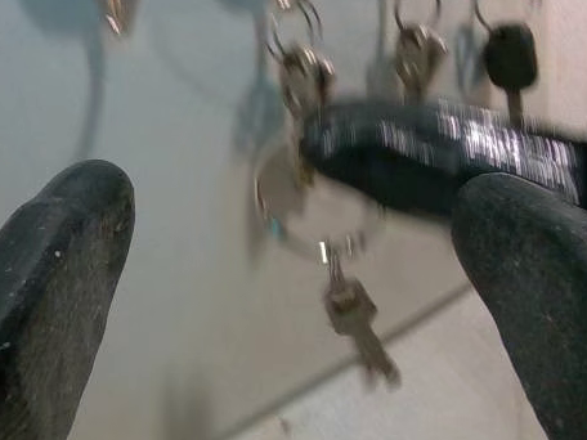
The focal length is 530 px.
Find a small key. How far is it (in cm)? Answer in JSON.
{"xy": [511, 59], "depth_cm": 26.6}
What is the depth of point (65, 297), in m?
0.069
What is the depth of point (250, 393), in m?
0.222
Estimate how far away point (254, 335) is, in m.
0.217
